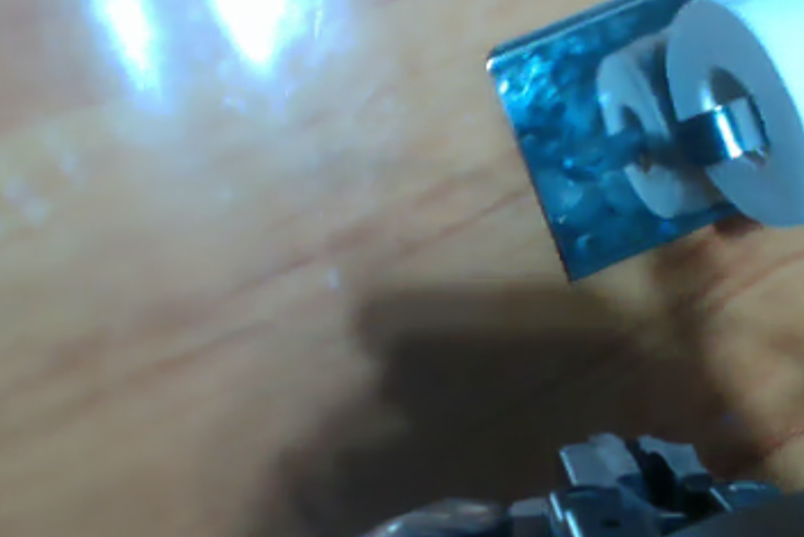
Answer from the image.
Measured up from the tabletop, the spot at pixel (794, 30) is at 4.2 in.
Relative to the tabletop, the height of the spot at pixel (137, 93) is 0.0 in.
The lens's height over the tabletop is 16.3 in.
